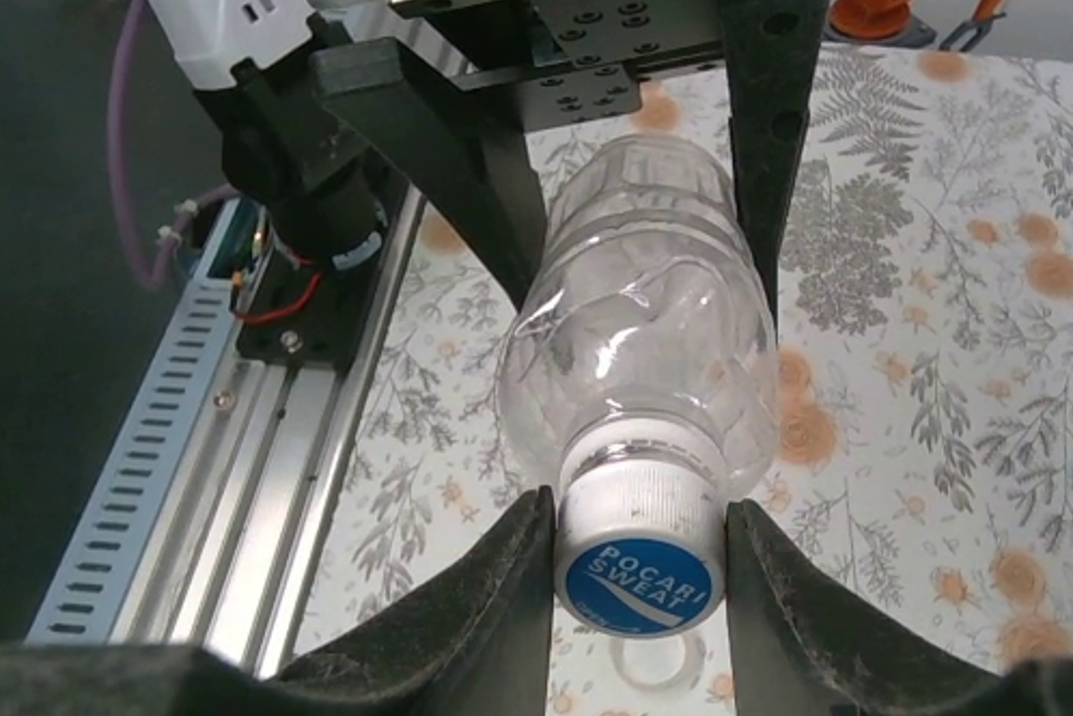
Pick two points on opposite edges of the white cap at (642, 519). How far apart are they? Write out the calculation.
Real size ~ 3.8 cm
Edge pixels: (636, 637), (648, 420)
Size in the image = sqrt((648 - 636)**2 + (637 - 420)**2) = 217 px
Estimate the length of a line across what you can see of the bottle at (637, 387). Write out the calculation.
Real size ~ 6.3 cm
Edge pixels: (498, 387), (776, 387)
Size in the image = 776 - 498 = 278 px
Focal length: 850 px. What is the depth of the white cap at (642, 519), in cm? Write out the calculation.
Distance = focal length * real size / size in the image = 850 * 3.8 / 217 = 14.9 cm
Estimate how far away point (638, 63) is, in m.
0.229
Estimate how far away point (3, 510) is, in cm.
45.8
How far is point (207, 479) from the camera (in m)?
0.471
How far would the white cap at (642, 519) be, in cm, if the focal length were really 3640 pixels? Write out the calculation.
Distance = focal length * real size / size in the image = 3640 * 3.8 / 217 = 63.7 cm
